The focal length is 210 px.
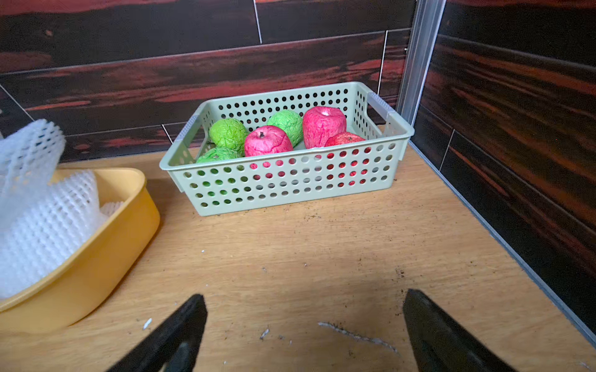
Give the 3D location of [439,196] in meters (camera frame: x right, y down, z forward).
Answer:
(0.183, 0.015, 0.277)

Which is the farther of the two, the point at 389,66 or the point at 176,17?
the point at 389,66

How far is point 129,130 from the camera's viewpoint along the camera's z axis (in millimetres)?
428

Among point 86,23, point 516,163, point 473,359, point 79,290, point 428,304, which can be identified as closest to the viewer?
point 473,359

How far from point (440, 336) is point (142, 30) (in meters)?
0.485

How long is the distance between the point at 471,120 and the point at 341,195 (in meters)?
0.225

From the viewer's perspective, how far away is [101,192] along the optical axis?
27.0 centimetres

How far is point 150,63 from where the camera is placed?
0.359 m

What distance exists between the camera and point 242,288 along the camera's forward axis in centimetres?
20.5

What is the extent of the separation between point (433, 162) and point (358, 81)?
20.6 centimetres

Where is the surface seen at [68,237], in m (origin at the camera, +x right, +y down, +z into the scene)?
(-0.223, 0.048, 0.198)

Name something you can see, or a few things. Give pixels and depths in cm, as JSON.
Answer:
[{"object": "dark side wall", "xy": [516, 144], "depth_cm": 25.2}, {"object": "yellow tub", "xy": [106, 257], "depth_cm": 19.7}, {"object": "green basket", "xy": [283, 158], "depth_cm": 24.2}]

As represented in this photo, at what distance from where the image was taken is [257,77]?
0.389m

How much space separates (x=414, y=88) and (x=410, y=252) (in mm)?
320

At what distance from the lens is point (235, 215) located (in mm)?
280

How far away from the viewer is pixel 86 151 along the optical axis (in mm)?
447

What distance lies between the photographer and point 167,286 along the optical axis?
0.213 m

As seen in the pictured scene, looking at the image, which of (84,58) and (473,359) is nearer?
(473,359)
